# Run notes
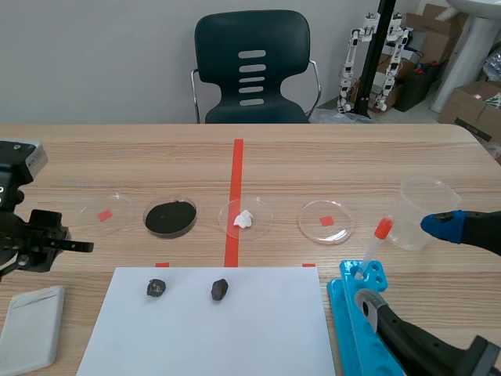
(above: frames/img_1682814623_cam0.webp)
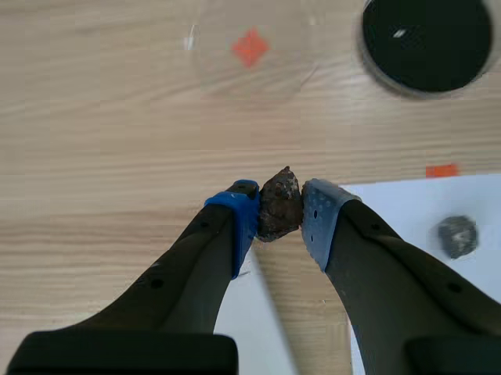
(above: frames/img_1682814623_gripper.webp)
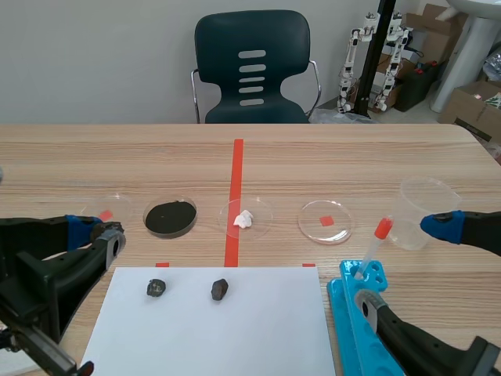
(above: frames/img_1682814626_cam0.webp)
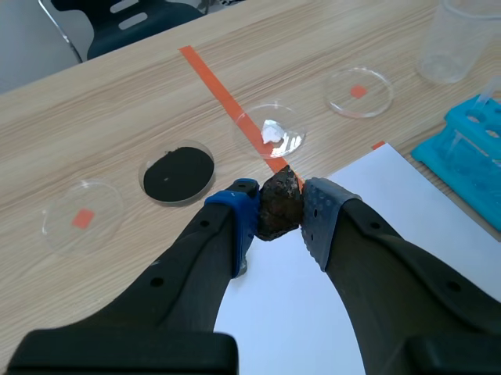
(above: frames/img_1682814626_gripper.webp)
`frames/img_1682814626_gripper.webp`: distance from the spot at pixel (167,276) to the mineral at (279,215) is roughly 67 millimetres
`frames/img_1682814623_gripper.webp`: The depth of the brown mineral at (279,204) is 131 millimetres.
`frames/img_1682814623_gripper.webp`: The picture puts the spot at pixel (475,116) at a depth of 188 millimetres.
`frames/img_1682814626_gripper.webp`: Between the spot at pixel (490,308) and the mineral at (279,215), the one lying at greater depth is the mineral at (279,215).
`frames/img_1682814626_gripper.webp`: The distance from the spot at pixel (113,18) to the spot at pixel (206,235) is 1148 millimetres.
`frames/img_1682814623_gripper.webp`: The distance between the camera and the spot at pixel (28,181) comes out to 221 millimetres.
